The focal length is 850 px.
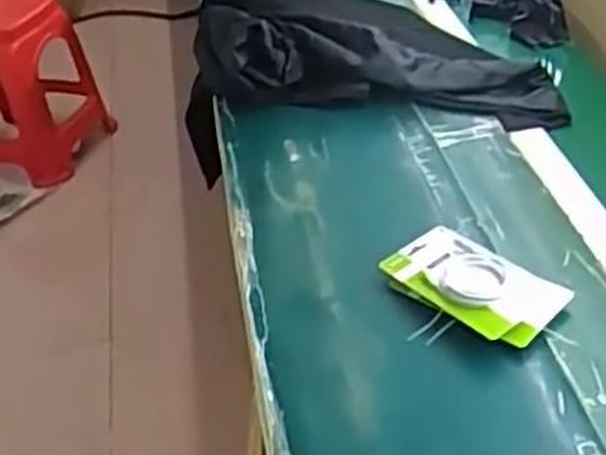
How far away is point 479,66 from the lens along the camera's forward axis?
4.133ft

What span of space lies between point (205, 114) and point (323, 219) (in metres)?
0.390

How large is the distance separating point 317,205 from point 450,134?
22.7 centimetres

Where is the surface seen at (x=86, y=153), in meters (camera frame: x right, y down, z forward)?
(-0.691, -0.237, 2.749)

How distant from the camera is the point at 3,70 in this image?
233.5cm

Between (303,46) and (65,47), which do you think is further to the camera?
(65,47)

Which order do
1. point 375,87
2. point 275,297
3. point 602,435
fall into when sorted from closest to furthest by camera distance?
point 602,435 → point 275,297 → point 375,87

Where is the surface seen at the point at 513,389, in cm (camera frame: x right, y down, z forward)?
(20.4, 15.7, 83.4)

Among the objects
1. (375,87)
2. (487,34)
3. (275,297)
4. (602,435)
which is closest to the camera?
(602,435)

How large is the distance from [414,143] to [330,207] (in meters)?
0.165

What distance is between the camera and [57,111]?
2.721 metres

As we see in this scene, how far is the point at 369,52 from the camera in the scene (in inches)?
50.45

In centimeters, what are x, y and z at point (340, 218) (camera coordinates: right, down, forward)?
(4.8, -1.2, 109.7)

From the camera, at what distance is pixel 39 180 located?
2.558 m

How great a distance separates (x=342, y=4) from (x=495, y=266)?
0.564 m

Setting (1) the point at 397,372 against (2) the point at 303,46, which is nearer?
(1) the point at 397,372

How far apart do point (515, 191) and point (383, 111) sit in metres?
0.269

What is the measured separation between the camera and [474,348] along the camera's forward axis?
0.882m

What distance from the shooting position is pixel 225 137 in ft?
4.237

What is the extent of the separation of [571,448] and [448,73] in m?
0.655

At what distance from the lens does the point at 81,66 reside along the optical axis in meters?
2.544

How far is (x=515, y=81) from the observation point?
123.0cm

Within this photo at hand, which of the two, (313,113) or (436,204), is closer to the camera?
(436,204)
